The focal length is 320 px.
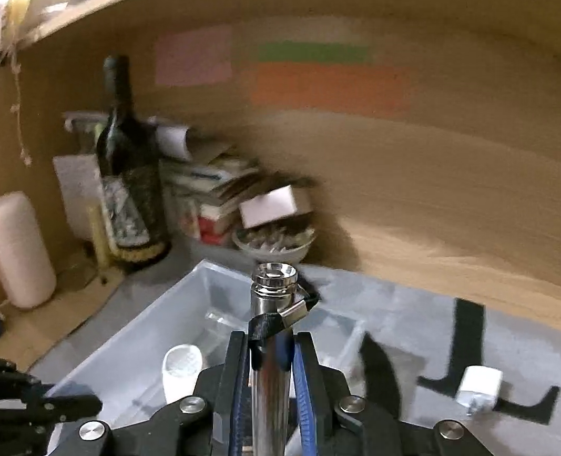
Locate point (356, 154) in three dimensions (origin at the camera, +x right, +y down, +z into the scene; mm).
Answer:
(98, -96, 406)

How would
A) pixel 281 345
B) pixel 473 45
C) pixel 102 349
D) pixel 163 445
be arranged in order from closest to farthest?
pixel 163 445
pixel 281 345
pixel 102 349
pixel 473 45

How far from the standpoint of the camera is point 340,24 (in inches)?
13.37

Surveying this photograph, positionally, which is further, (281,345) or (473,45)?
(473,45)

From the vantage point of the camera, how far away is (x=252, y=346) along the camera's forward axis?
112 millimetres

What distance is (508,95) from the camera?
0.940ft

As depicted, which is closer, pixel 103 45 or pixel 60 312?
pixel 60 312

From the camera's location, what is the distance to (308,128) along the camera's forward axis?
16.49 inches

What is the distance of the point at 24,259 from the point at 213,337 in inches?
10.81

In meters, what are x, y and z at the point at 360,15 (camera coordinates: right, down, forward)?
(0.096, -0.255, 0.317)

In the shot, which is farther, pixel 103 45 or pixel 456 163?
pixel 103 45

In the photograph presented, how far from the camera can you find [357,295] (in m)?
0.380

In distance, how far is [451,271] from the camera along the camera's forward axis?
406mm

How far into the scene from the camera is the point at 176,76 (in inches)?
18.20

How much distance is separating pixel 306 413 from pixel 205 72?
1.571ft

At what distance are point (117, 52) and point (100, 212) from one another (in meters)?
0.299

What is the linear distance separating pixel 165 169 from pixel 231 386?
1.200 feet

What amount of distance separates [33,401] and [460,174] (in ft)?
1.561

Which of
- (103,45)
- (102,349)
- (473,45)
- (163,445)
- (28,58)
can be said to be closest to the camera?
(163,445)

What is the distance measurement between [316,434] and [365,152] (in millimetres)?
378

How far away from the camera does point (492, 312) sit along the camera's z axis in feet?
1.089

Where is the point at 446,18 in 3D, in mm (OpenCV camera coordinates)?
(169, -219, 248)

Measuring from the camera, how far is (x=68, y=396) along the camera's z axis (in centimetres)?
16.9
